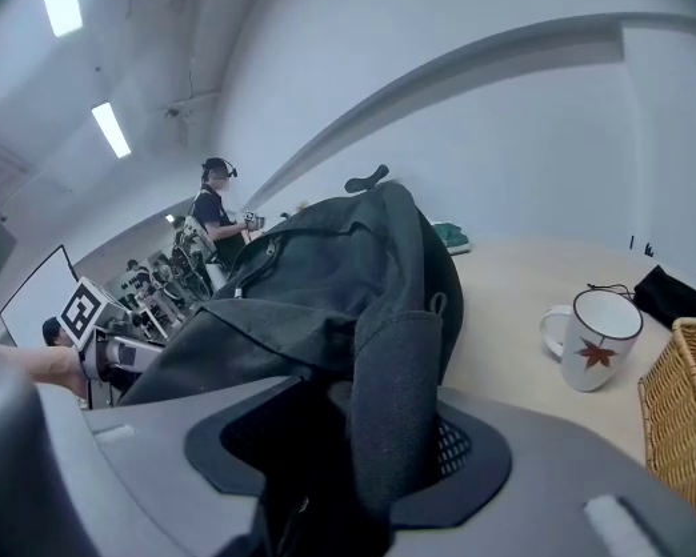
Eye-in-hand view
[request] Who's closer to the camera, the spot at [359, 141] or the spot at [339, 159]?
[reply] the spot at [359, 141]
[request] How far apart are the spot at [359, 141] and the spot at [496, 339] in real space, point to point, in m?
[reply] approx. 1.50 m
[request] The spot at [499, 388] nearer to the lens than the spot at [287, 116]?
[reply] yes
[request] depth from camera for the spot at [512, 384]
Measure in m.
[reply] approx. 0.18 m
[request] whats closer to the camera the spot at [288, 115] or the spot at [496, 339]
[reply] the spot at [496, 339]
